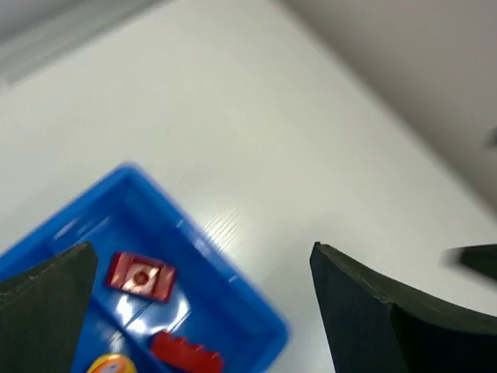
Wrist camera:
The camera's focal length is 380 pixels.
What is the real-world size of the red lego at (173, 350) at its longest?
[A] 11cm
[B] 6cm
B

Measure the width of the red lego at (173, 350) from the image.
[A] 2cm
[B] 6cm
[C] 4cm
A

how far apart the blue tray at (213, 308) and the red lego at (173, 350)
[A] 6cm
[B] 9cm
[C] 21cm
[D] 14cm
A

